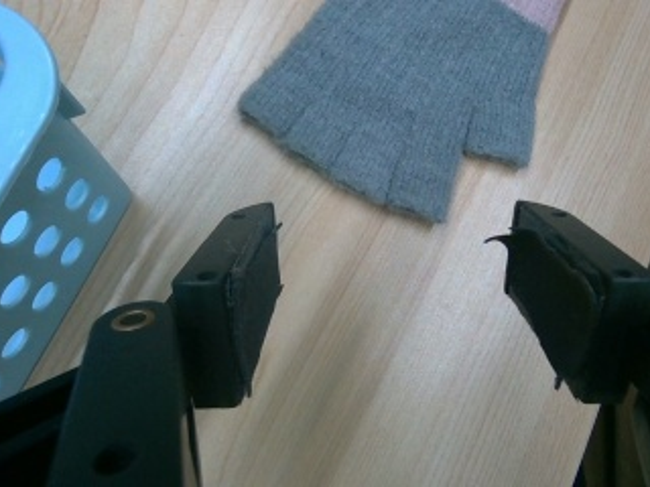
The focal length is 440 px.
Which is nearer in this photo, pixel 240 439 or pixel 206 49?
pixel 240 439

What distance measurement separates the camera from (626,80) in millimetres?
199

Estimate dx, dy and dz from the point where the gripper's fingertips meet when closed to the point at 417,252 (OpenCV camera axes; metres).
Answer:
(0.017, -0.004, 0.062)

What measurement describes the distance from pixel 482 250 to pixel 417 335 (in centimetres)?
4.4

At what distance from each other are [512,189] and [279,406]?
128mm

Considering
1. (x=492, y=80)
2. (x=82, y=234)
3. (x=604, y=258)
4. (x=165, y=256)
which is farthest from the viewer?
(x=492, y=80)

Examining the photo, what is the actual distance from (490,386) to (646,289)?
108mm

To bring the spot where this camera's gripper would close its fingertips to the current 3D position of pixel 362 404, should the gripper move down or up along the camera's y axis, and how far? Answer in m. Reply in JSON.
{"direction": "down", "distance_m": 0.052}

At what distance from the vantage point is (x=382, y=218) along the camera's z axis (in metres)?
0.175

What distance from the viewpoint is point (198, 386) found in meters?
0.083

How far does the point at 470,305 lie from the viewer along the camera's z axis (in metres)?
0.171

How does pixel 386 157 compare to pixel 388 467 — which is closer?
pixel 388 467

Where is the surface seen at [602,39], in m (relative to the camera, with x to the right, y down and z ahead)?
(0.136, -0.100, 0.203)

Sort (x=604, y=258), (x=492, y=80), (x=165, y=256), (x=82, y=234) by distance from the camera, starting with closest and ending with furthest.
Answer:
(x=604, y=258) → (x=82, y=234) → (x=165, y=256) → (x=492, y=80)

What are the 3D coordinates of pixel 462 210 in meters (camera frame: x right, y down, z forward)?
(0.057, -0.014, 0.179)

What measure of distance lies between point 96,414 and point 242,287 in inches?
1.22

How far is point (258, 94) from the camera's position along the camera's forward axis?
18.0 cm

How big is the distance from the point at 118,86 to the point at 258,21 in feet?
0.207

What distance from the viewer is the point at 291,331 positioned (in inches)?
6.47

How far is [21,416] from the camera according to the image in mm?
69

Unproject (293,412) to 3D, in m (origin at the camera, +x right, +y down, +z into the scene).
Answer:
(-0.011, 0.061, 0.159)

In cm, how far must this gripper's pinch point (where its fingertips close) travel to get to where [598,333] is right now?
4.9

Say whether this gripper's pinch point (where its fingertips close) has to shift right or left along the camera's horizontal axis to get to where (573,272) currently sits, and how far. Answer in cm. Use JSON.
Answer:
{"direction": "right", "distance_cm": 2.5}

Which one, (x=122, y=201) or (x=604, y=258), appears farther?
(x=122, y=201)

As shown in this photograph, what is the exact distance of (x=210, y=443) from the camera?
0.509ft

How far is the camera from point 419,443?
6.25 inches

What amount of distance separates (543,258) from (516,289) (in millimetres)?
16
